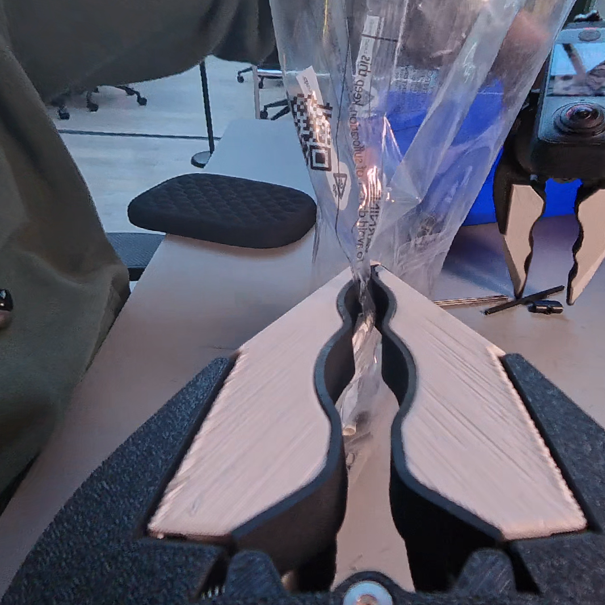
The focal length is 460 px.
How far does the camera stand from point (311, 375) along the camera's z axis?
0.09 m

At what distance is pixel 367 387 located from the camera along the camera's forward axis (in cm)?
14.4

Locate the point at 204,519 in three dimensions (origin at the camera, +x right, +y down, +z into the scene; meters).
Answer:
(-0.013, 0.031, 0.067)

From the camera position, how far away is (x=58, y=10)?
13.60 inches

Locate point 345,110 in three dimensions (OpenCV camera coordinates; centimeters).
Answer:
(1.2, -4.4, 10.5)

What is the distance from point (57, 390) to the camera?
28.2 cm

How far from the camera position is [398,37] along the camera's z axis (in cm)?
10.1

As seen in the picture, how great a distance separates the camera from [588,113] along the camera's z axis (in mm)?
209

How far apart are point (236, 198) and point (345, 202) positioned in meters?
0.40

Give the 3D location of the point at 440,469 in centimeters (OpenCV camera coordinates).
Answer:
(2.3, 2.6, 6.9)

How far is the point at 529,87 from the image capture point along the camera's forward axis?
0.365 feet

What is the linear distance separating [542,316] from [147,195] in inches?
15.87

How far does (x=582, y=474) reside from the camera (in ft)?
0.21

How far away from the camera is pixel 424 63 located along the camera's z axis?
0.10 m
